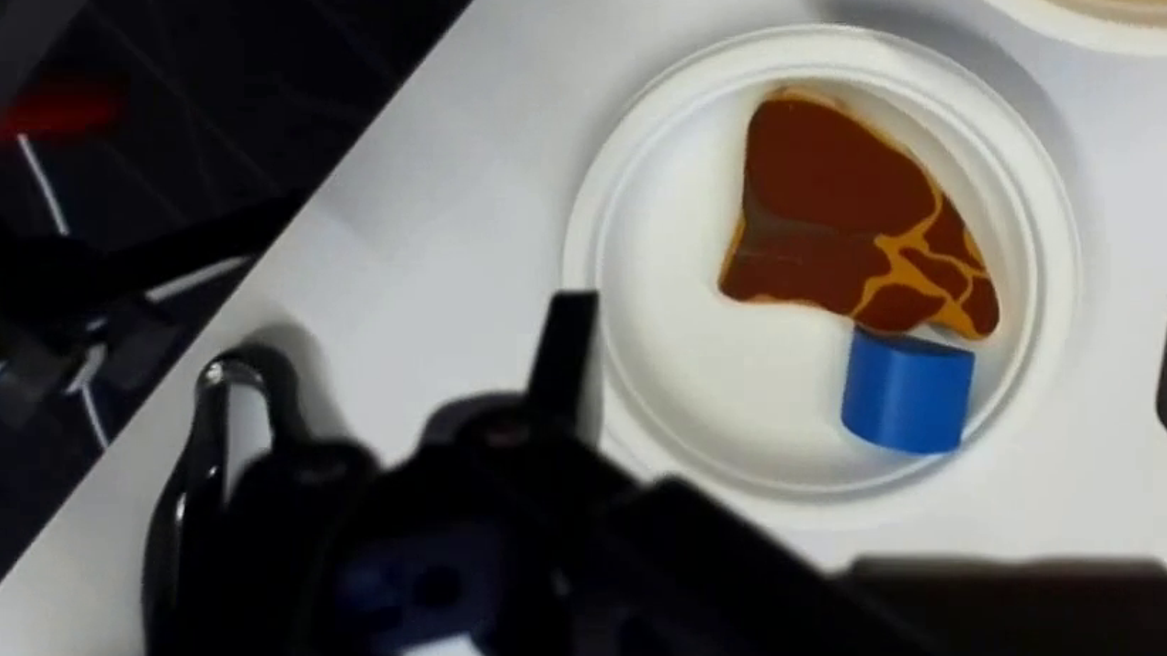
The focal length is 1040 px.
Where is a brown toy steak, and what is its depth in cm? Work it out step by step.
Position in the image: (855, 246)
Opposite edges: (743, 189), (971, 240)
Span in the image = sqrt((971 - 743)^2 + (240 - 189)^2) = 234 px
True span: about 6.4 cm
Distance from the camera = focal length * true span / span in the image = 1040 * 6.4 / 234 = 28.4 cm
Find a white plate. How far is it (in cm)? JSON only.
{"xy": [723, 367], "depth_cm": 31.5}
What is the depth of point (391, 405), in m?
0.339
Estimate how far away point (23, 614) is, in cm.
37.1
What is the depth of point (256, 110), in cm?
106.4
